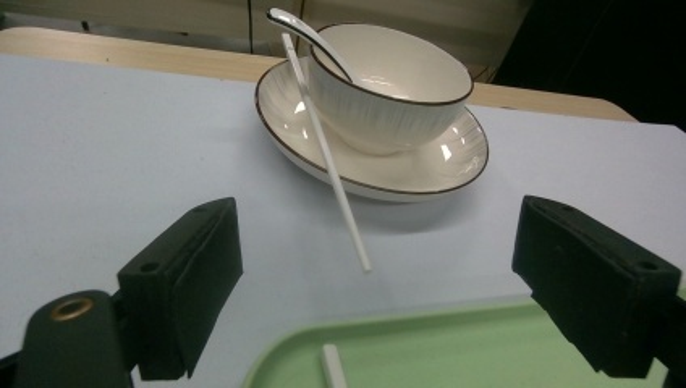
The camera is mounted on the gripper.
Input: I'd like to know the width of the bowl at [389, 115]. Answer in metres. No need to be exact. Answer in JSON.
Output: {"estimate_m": 0.10}
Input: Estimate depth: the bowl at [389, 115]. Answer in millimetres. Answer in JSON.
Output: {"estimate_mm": 209}
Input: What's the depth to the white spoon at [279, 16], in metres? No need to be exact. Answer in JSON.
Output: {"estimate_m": 0.21}
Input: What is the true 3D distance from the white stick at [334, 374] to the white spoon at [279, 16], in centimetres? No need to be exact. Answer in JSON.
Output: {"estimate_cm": 20}
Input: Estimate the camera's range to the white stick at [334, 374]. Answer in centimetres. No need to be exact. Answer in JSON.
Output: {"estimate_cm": 15}
